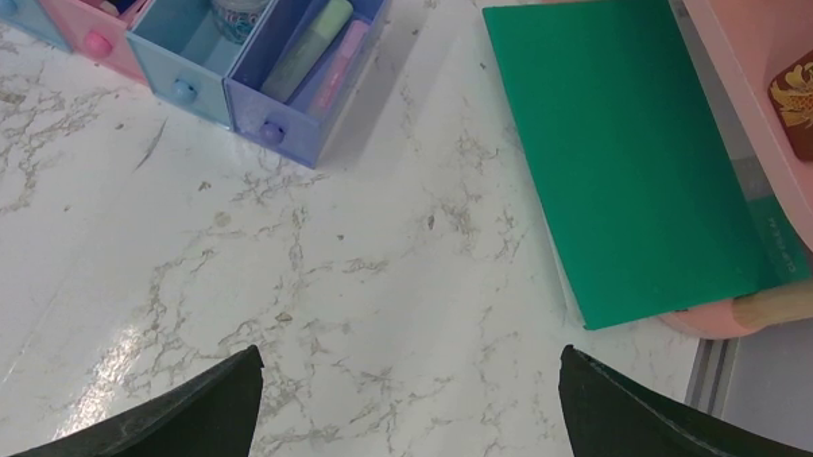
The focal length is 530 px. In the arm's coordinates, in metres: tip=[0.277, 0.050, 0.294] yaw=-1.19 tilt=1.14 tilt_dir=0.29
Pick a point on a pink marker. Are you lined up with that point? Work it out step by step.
Pink marker: pixel (329, 89)
Going straight down, the gripper lands at: (341, 407)
Error right in the picture ≈ -0.021 m
Error up in the picture ≈ 0.268 m
Picture right, in the arm's axes = (cos(yaw), sin(yaw)) = (cos(-1.19), sin(-1.19)) = (0.372, -0.928)
Picture up, in the arm's axes = (-sin(yaw), cos(yaw)) = (0.928, 0.372)
Move = error right × picture right + error up × picture up = -0.021 × (0.372, -0.928) + 0.268 × (0.928, 0.372) = (0.241, 0.119) m
New position = tip + move = (0.277, 0.050) + (0.241, 0.119) = (0.518, 0.169) m
Distance to move = √(0.241² + 0.119²) = 0.269 m
Lined up (within 0.02 m)? 0.269 ≥ 0.02, so no
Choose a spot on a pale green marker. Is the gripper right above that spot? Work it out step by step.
Pale green marker: pixel (293, 66)
Going straight down, the gripper lands at: (341, 407)
Error right in the picture ≈ -0.052 m
Error up in the picture ≈ 0.286 m
Picture right, in the arm's axes = (cos(yaw), sin(yaw)) = (cos(-1.19), sin(-1.19)) = (0.372, -0.928)
Picture up, in the arm's axes = (-sin(yaw), cos(yaw)) = (0.928, 0.372)
Move = error right × picture right + error up × picture up = -0.052 × (0.372, -0.928) + 0.286 × (0.928, 0.372) = (0.246, 0.155) m
New position = tip + move = (0.277, 0.050) + (0.246, 0.155) = (0.523, 0.205) m
Distance to move = √(0.246² + 0.155²) = 0.291 m
Lined up (within 0.02 m)? 0.291 ≥ 0.02, so no
